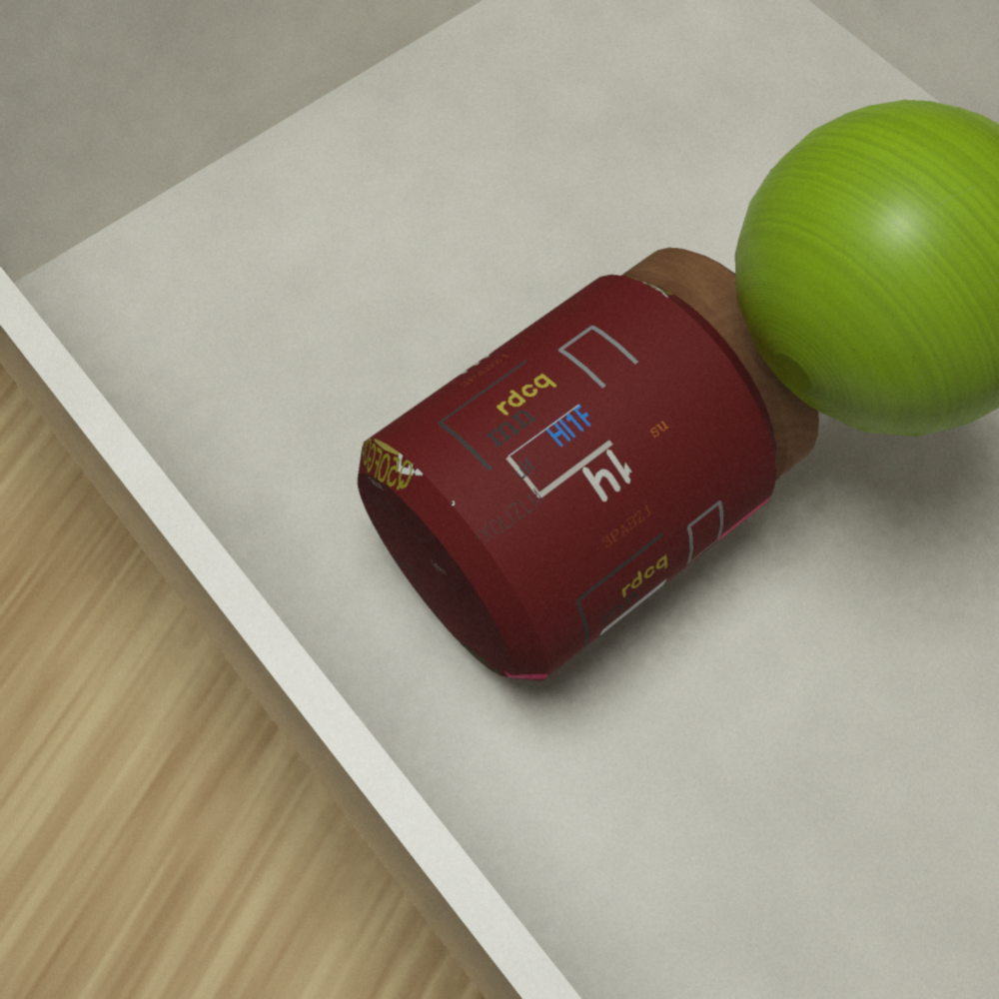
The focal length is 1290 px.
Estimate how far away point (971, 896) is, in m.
0.318
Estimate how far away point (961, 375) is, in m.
0.257
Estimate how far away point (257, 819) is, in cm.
33.1
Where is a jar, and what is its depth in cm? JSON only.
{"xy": [583, 463], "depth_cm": 29.1}
